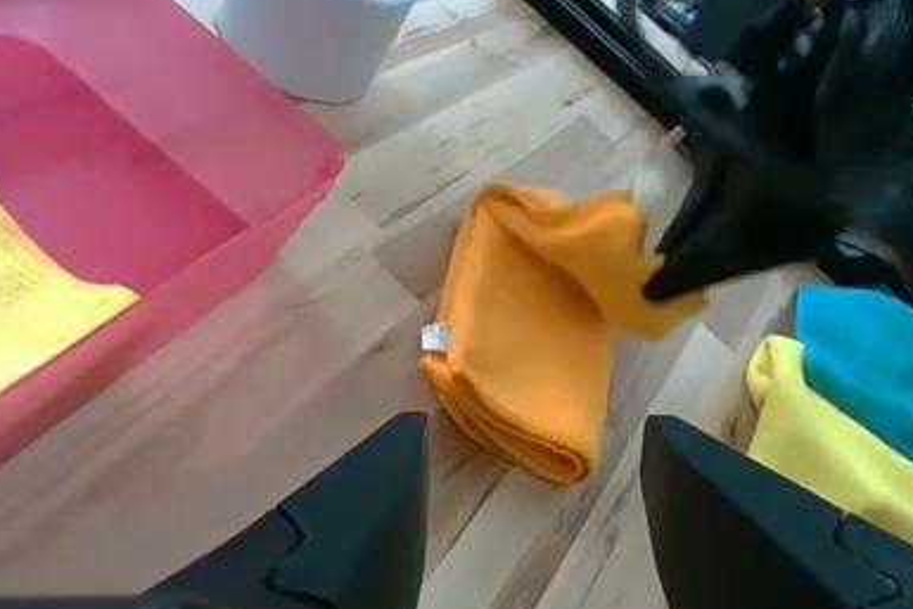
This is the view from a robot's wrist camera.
- What is the remaining forward travel for the fingers to reach the soft orange microfiber towel at (551, 266)?
Options: 18.0 in | 11.5 in
- 11.5 in
- Is the yellow microfiber towel at (814, 444) still farther away than 6.7 in along the line the tool tip is pointing?
Options: Yes | No
- Yes
- How much reach is still needed along the approach axis to get level with the small white tag?
Options: 5.0 in | 9.7 in
- 9.7 in
- Measure the sideways offset of the yellow microfiber towel at (814, 444) from the jaws.
Options: left: 7.1 in | right: 7.1 in
- right: 7.1 in
